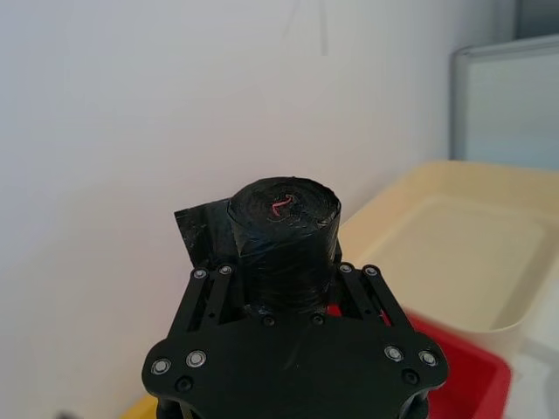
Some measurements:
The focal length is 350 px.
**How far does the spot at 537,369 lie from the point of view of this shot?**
It's 341 millimeters away.

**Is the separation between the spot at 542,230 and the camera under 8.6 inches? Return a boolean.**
false

